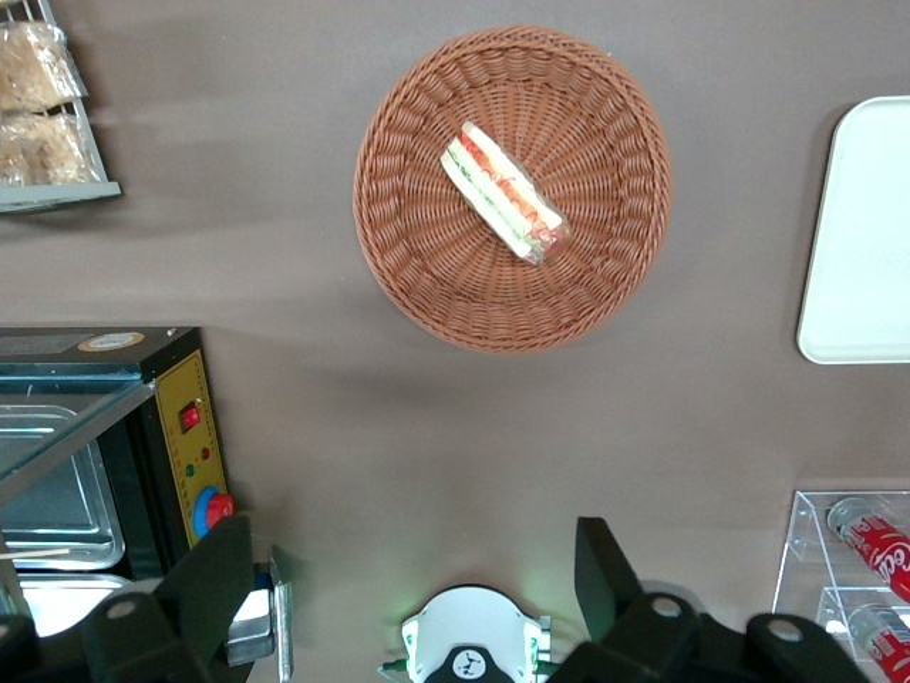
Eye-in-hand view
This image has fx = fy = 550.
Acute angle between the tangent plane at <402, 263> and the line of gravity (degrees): 35
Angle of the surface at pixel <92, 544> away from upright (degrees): 74
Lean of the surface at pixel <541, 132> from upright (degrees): 85
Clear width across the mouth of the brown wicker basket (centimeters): 27.5
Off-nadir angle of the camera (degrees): 19
